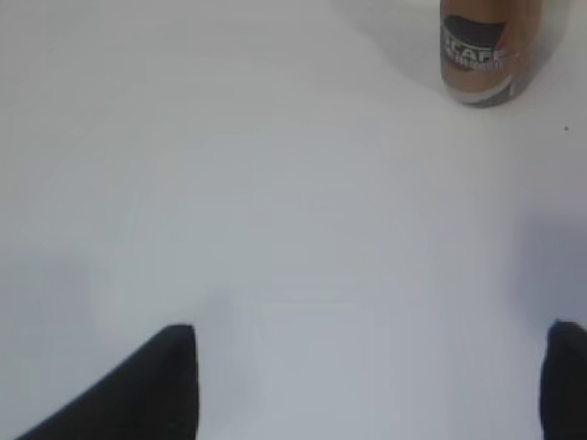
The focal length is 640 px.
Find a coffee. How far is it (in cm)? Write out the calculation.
Position in the image: (490, 16)
Opposite edges: (440, 4), (541, 6)
Size in the image = √((541 - 440)² + (6 - 4)²) = 101 px
Physical size ≈ 5.6 cm
Distance = focal length × physical size / size in the image = 640 × 5.6 / 101 = 35.5 cm
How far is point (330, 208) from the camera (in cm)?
42.0
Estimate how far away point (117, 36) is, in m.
0.499
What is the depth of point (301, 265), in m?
0.407
